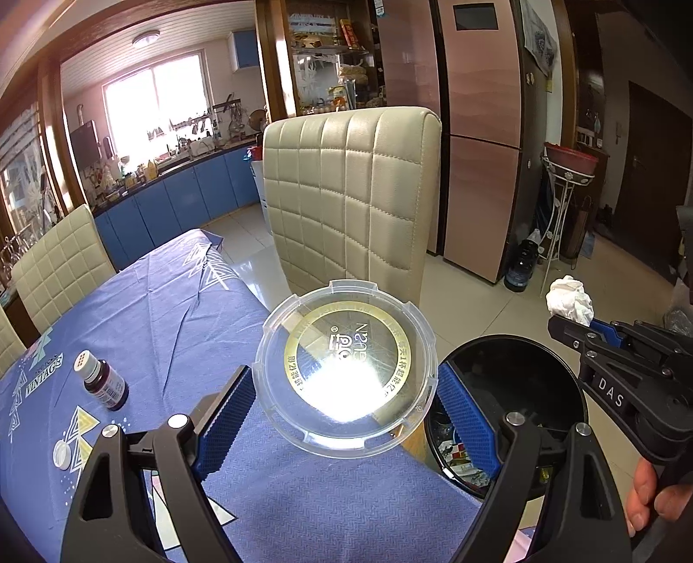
### I want to know how far the spot at (263, 125) is from the spot at (229, 213).
Options: 8.5 feet | 4.2 feet | 6.0 feet
4.2 feet

### depth from camera for the spot at (381, 253)
Options: 0.5 feet | 0.8 feet | 1.1 feet | 1.6 feet
1.1 feet

### Say which is nearer to the lens: the spot at (142, 204) or the spot at (229, 213).
Options: the spot at (142, 204) | the spot at (229, 213)
the spot at (142, 204)

### Work out how far the spot at (224, 132) is from the camera's viewpoint.
Options: 4.1 feet | 8.9 feet
8.9 feet

